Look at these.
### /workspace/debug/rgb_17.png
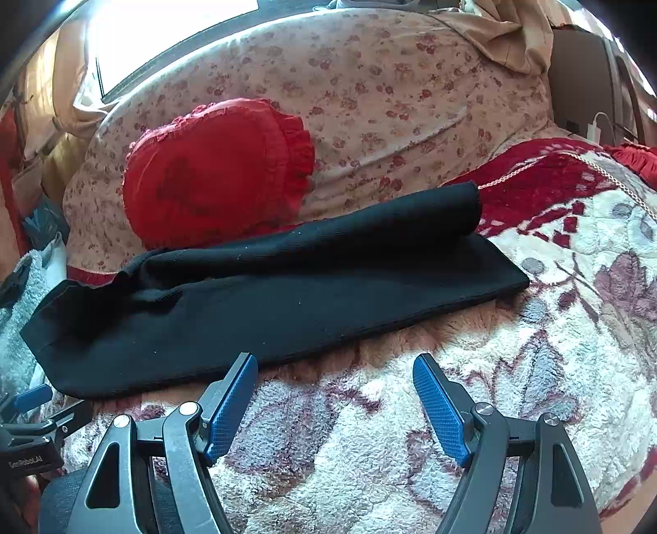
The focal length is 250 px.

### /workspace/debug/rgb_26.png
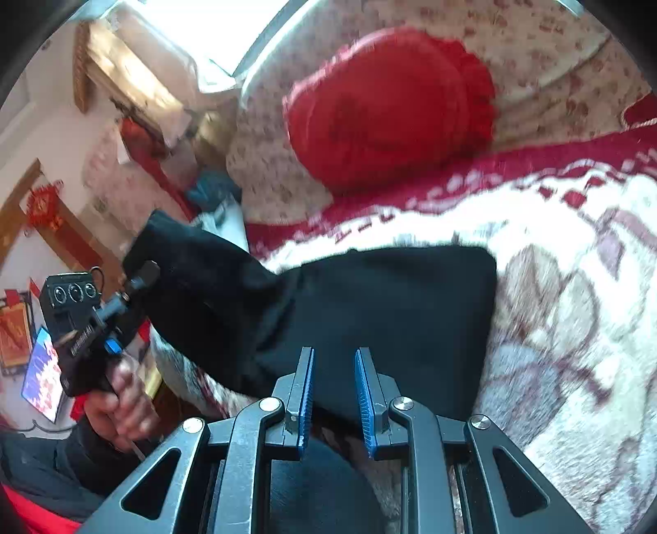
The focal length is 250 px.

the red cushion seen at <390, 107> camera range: 12 inches
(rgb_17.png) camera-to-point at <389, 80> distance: 16 inches
